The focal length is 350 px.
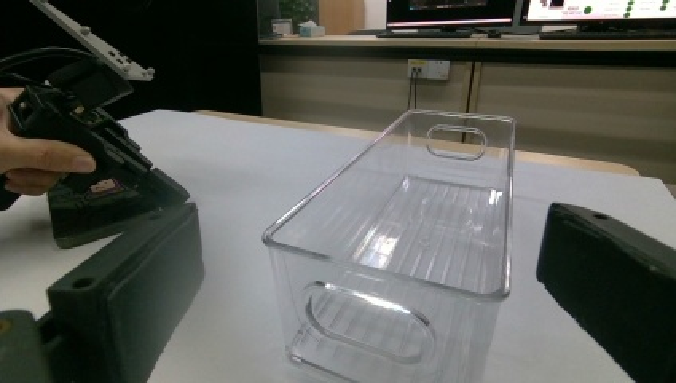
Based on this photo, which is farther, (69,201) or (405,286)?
(69,201)

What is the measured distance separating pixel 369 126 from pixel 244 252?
1489mm

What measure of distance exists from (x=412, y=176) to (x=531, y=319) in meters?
0.197

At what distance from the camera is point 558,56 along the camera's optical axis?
100.4 centimetres

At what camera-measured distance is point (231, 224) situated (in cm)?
30.3

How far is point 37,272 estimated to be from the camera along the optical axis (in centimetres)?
25.0

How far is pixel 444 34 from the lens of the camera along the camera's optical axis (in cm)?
162.4

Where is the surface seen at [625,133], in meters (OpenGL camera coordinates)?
(1.067, 0.211, -1.270)

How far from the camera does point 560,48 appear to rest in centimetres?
100.4

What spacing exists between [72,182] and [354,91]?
1477 millimetres

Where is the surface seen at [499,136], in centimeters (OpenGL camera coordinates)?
(15.2, 5.1, -32.3)

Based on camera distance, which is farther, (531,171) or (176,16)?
(176,16)

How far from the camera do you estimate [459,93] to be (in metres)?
1.456

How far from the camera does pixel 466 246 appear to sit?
10.48 inches

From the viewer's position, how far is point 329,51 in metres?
1.374

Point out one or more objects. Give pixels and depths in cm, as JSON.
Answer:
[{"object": "dark grey block", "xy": [88, 229], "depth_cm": 28.5}]

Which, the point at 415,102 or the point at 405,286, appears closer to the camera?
the point at 405,286

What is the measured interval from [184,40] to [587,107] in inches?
66.52
